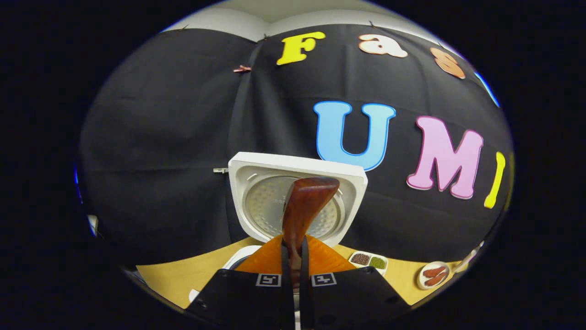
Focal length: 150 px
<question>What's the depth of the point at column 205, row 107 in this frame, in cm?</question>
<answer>67.8</answer>
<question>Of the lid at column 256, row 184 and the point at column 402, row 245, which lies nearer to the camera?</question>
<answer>lid at column 256, row 184</answer>
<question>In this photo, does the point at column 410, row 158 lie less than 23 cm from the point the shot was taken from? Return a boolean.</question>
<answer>False</answer>
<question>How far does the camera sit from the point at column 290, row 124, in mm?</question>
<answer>614</answer>
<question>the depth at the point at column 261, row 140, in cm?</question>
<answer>66.2</answer>
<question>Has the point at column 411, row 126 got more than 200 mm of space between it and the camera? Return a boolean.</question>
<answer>True</answer>
